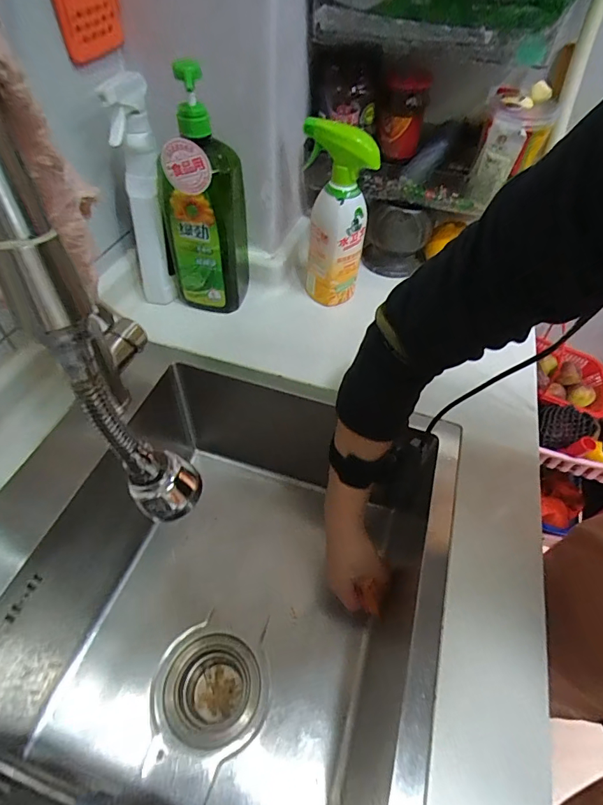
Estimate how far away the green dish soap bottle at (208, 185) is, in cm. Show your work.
Endpoints: (188, 58), (214, 311)
Actual size ≈ 32.0 cm
Size in pixels = √((214 - 188)² + (311 - 58)²) = 254 px
Focal length ≈ 430 px
Depth = focal length · actual size / size in pixels = 430 · 32.0 / 254 = 54.2 cm
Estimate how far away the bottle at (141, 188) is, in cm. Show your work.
Endpoints: (117, 73), (170, 302)
Actual size ≈ 30.3 cm
Size in pixels = √((170 - 117)² + (302 - 73)²) = 235 px
Depth = focal length · actual size / size in pixels = 430 · 30.3 / 235 = 55.4 cm
